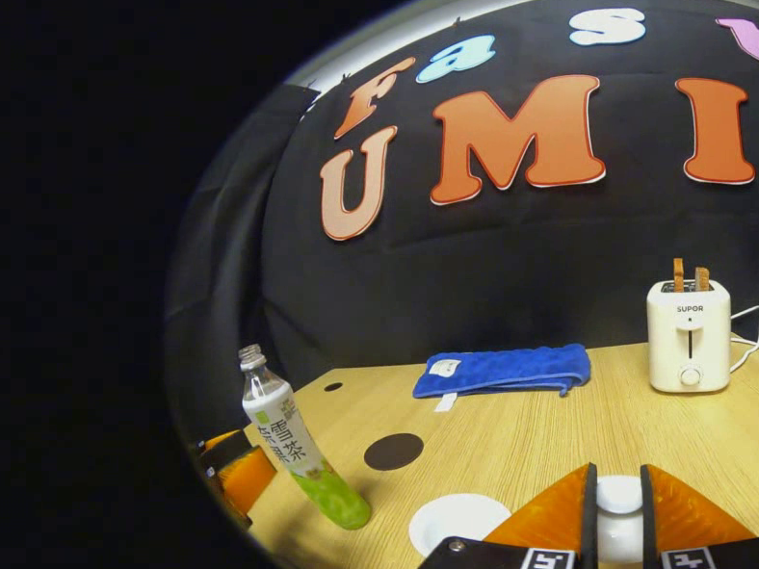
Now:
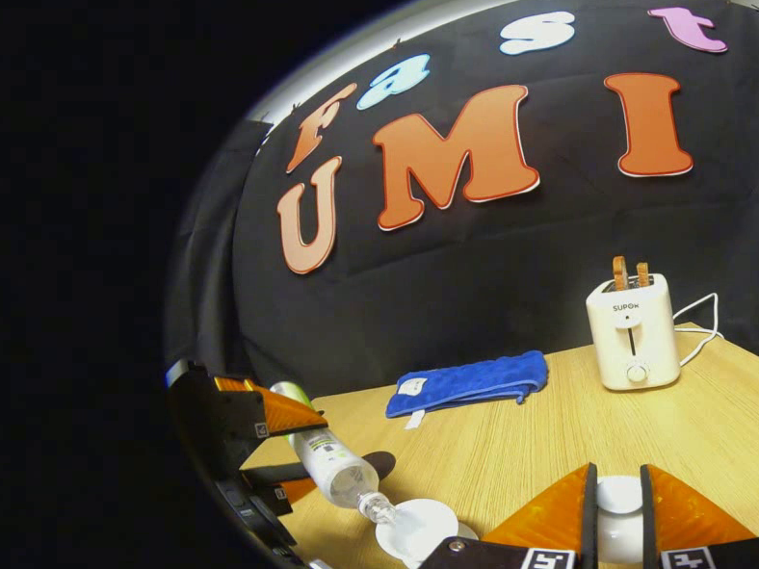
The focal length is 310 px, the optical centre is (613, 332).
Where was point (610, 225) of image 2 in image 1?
[668, 226]
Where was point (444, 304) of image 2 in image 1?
[489, 287]
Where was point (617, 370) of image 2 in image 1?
[671, 371]
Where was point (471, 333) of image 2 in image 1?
[513, 320]
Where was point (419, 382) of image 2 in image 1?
[452, 364]
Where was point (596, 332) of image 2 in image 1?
[653, 331]
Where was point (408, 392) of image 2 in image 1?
[440, 373]
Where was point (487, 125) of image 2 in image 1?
[556, 112]
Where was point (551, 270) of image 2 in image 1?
[605, 264]
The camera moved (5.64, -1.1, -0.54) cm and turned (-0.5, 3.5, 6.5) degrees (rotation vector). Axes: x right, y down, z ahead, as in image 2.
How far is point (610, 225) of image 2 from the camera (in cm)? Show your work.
Same point in image 1: (668, 226)
Lens distortion: too large to triangulate
Depth by eye ≈ 61.4 cm
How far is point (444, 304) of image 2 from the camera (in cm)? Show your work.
Same point in image 1: (489, 287)
Lens distortion: too large to triangulate
Depth by eye ≈ 60.6 cm
